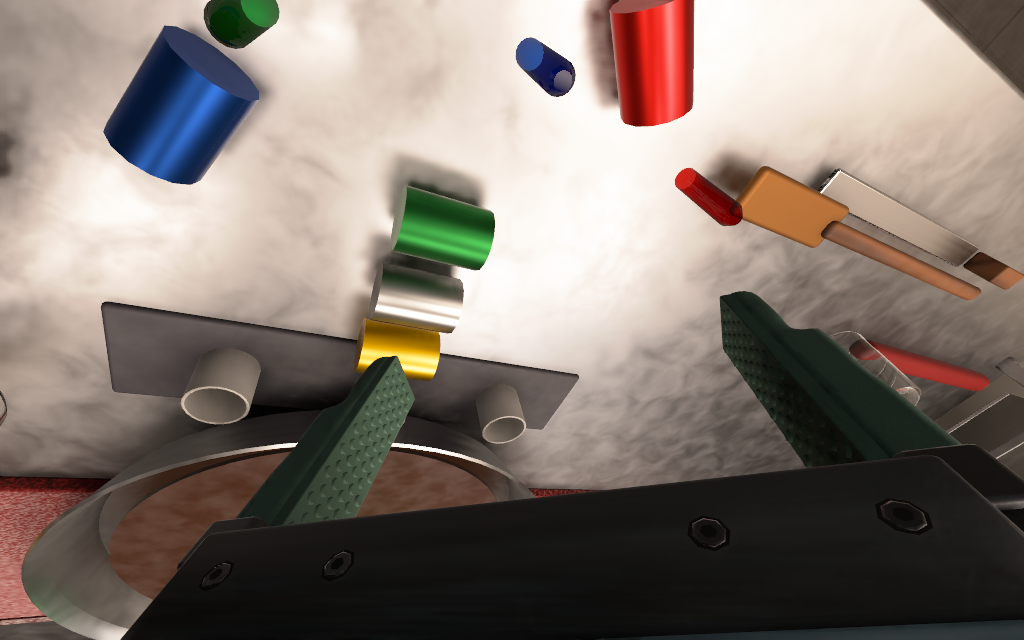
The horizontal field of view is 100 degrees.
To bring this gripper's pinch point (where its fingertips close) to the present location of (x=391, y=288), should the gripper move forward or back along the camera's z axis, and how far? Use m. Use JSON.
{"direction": "forward", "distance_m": 0.300}

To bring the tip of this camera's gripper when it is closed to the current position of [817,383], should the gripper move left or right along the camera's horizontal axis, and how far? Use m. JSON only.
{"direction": "right", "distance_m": 0.049}

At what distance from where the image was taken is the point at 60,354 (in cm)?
48.2

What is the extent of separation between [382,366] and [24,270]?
0.50 metres

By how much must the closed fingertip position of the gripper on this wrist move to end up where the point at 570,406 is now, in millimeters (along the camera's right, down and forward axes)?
(87, 138, 601)

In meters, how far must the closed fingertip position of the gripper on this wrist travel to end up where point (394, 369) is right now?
0.06

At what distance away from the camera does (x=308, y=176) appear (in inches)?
16.38

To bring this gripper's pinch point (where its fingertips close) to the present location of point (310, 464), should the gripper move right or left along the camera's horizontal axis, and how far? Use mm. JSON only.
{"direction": "left", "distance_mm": 65}

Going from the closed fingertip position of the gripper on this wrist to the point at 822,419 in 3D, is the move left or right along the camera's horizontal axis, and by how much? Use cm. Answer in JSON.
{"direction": "right", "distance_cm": 4.5}

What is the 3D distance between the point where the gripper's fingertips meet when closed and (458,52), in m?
0.34

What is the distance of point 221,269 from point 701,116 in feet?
1.75

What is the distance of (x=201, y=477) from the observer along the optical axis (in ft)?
1.83

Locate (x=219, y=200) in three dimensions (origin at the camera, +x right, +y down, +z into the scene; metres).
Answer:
(-0.278, -0.113, 0.413)

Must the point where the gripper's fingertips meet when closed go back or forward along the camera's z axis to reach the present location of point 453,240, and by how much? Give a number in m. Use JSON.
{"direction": "forward", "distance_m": 0.270}

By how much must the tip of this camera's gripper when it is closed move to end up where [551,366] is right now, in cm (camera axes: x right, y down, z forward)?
(4.7, 6.1, 52.1)

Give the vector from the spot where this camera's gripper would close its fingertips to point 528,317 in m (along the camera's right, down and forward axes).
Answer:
(0.008, -0.015, 0.444)

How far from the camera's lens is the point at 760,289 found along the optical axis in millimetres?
661

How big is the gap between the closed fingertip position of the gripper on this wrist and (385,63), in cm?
34.0

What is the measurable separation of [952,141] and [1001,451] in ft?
2.81

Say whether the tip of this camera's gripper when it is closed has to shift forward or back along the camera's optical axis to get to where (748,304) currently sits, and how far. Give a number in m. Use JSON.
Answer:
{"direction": "back", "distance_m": 0.026}
